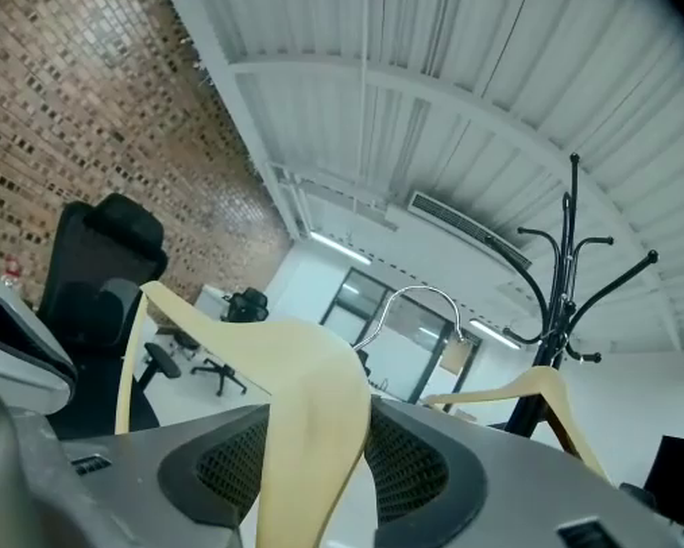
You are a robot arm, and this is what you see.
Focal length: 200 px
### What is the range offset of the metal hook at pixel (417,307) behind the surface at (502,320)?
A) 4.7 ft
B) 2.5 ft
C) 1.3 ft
A)

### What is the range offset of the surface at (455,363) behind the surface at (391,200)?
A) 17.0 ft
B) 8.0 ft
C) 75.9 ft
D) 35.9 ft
B)

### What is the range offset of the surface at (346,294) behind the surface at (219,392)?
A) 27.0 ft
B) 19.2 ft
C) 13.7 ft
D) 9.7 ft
C)

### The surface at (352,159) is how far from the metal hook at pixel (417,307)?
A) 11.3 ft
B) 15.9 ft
B)

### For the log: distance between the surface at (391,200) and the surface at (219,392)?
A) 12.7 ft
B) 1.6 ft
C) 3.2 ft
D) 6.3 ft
A)

